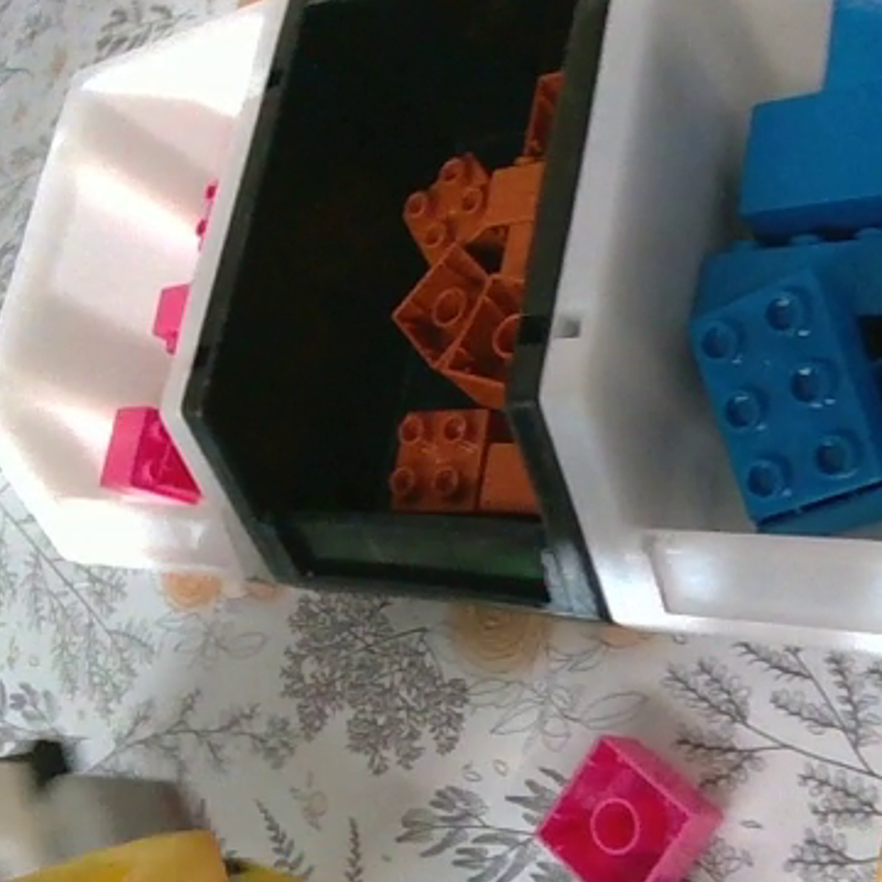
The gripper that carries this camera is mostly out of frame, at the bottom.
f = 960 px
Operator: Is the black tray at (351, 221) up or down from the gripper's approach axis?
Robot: up
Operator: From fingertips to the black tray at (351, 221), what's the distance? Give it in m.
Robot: approximately 0.261m
